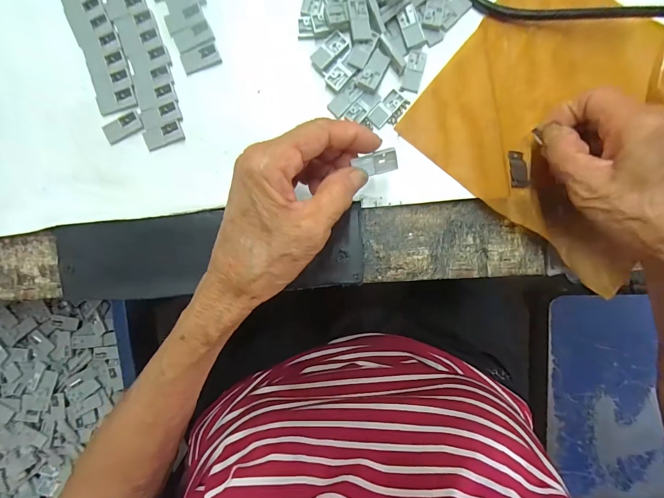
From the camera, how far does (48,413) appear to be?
38.2 cm

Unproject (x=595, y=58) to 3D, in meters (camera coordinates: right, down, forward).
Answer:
(0.196, -0.142, 0.258)

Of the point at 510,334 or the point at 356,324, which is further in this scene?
the point at 510,334

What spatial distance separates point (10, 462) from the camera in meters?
0.391

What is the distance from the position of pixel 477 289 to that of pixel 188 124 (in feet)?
3.190

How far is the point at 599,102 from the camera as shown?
21.1 cm

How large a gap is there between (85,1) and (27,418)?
41.9 centimetres

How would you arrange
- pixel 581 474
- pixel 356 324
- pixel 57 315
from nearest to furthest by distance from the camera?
1. pixel 356 324
2. pixel 57 315
3. pixel 581 474

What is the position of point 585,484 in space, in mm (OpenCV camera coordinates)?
(645, 599, 879)

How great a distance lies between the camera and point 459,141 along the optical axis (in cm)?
25.0

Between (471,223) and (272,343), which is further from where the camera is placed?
(272,343)

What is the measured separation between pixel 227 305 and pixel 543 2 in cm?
30.7

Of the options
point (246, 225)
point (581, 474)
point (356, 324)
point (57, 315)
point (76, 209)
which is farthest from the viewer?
point (581, 474)

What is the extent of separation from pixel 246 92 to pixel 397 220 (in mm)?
147

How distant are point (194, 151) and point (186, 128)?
1.7cm

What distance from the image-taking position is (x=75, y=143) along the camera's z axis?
254 mm

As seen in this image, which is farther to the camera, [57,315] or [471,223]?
[57,315]

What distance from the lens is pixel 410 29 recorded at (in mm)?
249

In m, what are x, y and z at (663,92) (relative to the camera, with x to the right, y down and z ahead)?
(0.239, -0.113, 0.249)

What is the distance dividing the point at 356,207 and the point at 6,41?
0.282 m

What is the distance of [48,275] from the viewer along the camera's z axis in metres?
0.255

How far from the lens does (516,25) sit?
10.10 inches

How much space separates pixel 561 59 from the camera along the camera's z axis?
10.16 inches
